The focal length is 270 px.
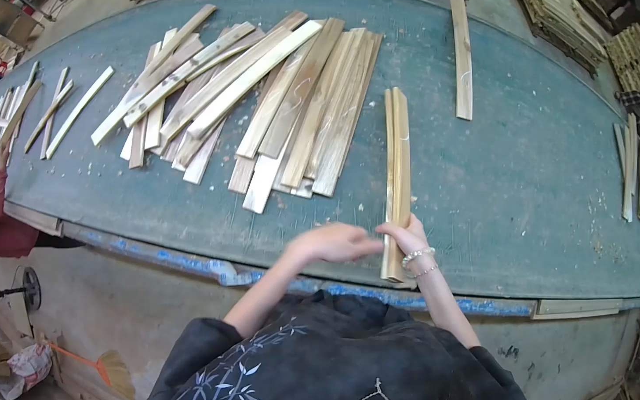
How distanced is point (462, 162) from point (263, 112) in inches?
18.82

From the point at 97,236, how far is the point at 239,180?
48.3 cm

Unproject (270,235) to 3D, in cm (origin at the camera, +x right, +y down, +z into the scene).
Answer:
(-10.1, 7.2, 54.3)

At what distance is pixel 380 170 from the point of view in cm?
58.4

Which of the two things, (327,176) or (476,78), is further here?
(476,78)

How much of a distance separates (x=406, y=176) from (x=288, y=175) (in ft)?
0.769

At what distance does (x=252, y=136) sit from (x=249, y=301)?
14.10 inches

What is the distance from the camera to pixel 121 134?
0.616m

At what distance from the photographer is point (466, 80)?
0.575 metres

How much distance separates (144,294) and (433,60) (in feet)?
5.860

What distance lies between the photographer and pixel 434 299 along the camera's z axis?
1.165 ft

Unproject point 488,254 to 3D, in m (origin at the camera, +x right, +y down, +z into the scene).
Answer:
(0.408, 0.120, 0.546)

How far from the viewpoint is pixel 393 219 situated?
0.435 m

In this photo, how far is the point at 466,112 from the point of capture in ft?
1.913

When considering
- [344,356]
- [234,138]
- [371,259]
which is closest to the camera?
[344,356]

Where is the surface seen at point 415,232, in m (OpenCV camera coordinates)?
(0.154, 0.049, 0.413)

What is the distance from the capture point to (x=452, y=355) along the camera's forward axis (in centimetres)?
22.3

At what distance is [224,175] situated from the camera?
0.585 metres

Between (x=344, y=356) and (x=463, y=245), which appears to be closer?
(x=344, y=356)

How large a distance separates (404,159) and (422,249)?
19.1cm

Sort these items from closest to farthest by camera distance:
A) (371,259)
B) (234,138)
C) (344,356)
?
1. (344,356)
2. (371,259)
3. (234,138)

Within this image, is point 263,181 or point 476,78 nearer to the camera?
point 263,181

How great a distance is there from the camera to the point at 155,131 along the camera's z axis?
0.565 meters
